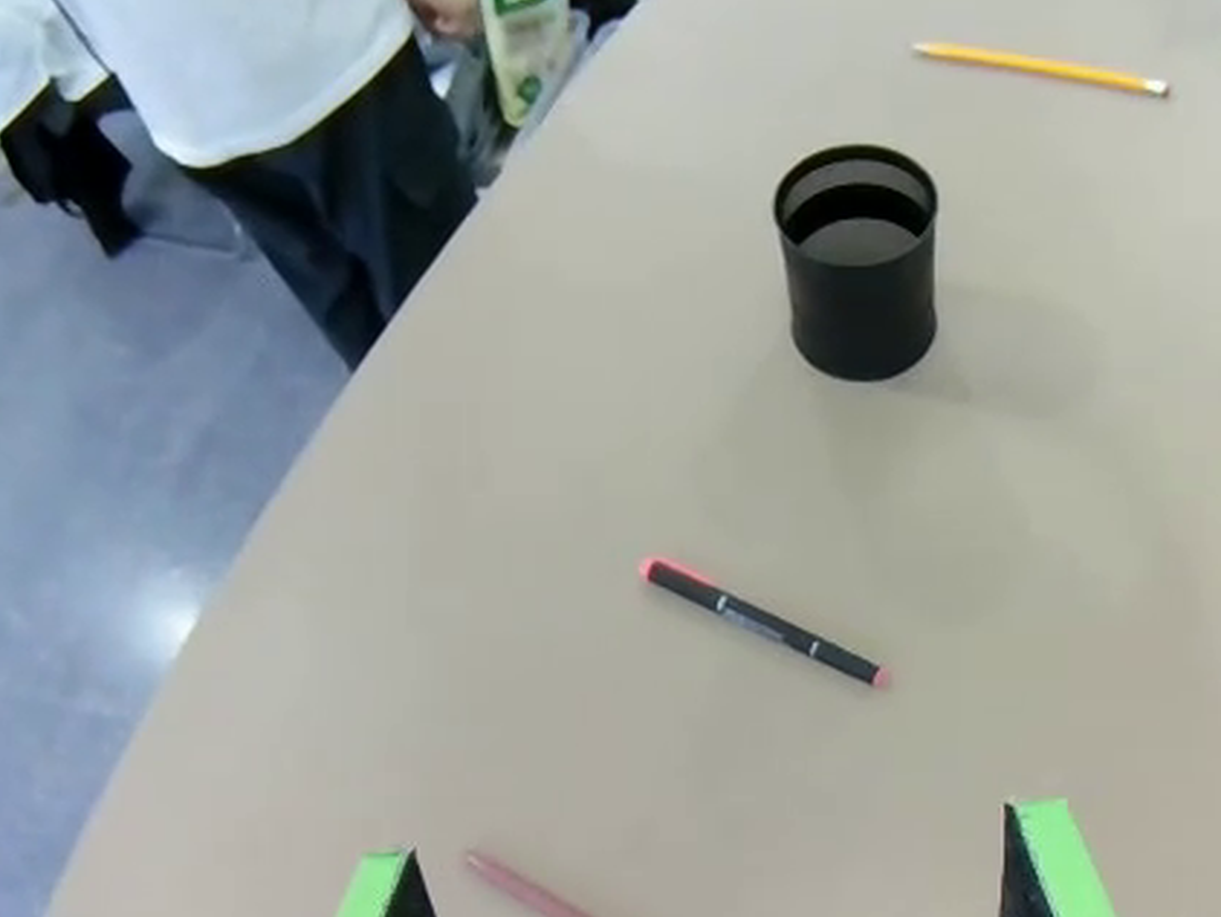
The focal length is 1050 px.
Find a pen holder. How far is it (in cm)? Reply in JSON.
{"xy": [854, 209], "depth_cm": 54.2}
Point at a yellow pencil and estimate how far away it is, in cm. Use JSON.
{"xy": [933, 50], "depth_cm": 66.6}
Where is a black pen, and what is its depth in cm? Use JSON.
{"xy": [661, 571], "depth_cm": 53.2}
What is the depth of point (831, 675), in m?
0.503
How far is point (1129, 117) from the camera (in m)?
0.618
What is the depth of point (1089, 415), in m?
0.535
